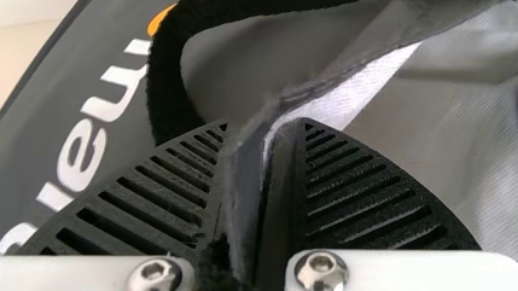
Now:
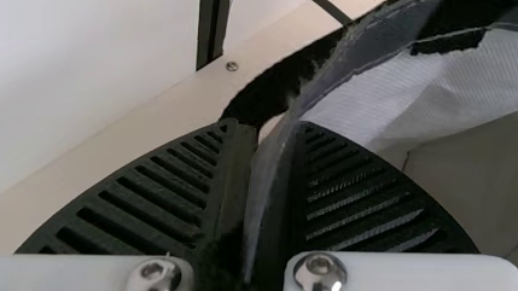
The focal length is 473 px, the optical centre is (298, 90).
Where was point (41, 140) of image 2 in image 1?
out of view
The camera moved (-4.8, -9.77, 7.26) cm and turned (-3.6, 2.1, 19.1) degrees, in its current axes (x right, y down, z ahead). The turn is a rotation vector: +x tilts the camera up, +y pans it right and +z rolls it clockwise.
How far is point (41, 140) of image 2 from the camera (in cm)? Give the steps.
Match in image 1: out of view, so can't triangulate
Estimated depth ≈ 39.5 cm
